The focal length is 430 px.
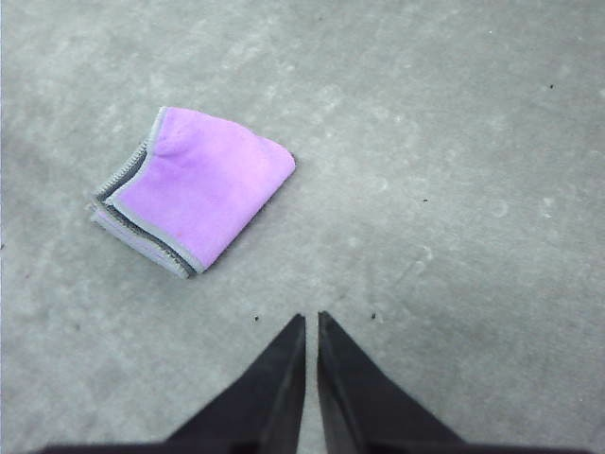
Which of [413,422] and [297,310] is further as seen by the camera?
[297,310]

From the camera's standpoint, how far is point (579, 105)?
1.089 feet

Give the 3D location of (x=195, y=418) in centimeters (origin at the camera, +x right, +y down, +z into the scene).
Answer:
(-2.0, 3.3, 7.4)

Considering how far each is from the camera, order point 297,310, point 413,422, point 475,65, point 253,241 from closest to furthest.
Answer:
1. point 413,422
2. point 297,310
3. point 253,241
4. point 475,65

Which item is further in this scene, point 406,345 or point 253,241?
point 253,241

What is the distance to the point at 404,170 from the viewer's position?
325mm

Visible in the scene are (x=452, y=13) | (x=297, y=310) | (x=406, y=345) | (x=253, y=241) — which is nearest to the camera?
(x=406, y=345)

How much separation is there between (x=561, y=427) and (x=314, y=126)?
0.879 feet

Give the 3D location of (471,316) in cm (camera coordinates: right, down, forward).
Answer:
(9.9, 5.6, 26.5)

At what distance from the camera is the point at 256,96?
390 millimetres

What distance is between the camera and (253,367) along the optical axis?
92mm

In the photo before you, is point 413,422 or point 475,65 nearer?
point 413,422

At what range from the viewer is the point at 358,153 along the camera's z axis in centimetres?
34.0

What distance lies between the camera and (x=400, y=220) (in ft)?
1.00

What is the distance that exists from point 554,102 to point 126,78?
1.276 ft

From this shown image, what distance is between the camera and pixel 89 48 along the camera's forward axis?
46.3cm

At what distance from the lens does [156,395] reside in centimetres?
26.8

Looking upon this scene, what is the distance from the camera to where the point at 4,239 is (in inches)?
13.74

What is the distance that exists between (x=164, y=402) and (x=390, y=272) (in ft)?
0.54

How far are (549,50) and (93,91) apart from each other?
42.4cm

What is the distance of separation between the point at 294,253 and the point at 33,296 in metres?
0.20

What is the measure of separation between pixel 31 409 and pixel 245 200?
19.4 cm

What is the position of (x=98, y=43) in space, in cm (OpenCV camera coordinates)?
(-22.9, -19.8, 46.5)
